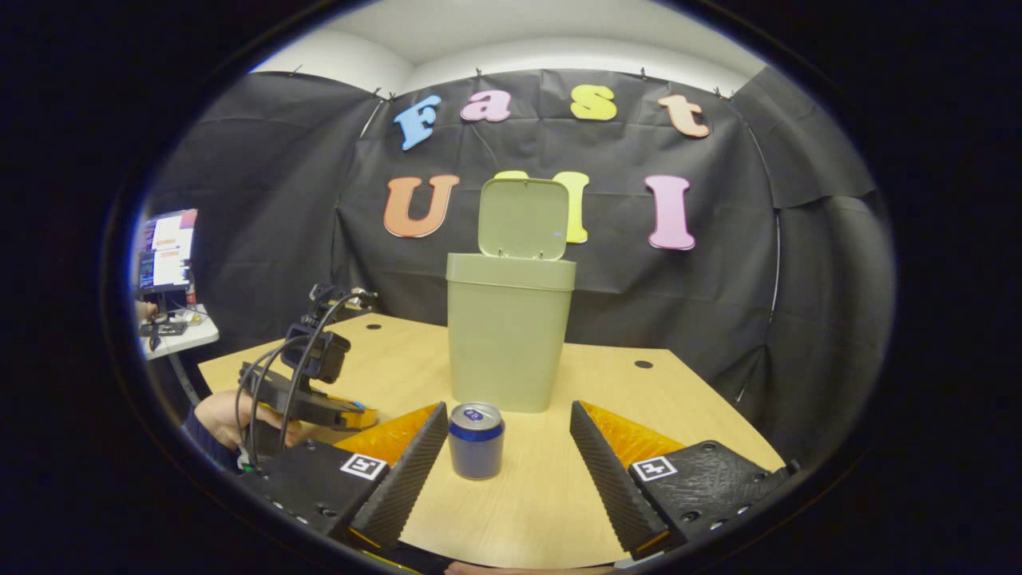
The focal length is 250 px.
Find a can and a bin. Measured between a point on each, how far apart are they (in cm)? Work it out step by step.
Can: at (476, 440), depth ≈ 22.3 cm
Bin: at (509, 331), depth ≈ 38.2 cm
Difference in the image plane ≈ 11.4 cm
Depth difference = 38.2 - 22.3 = 15.9 cm
Distance = √(difference in the image plane² + depth difference²) = √(11.4² + 15.9²) = 19.6 cm
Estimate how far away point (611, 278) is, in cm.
79.0
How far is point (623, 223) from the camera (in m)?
0.762
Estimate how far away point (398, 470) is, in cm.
6.7
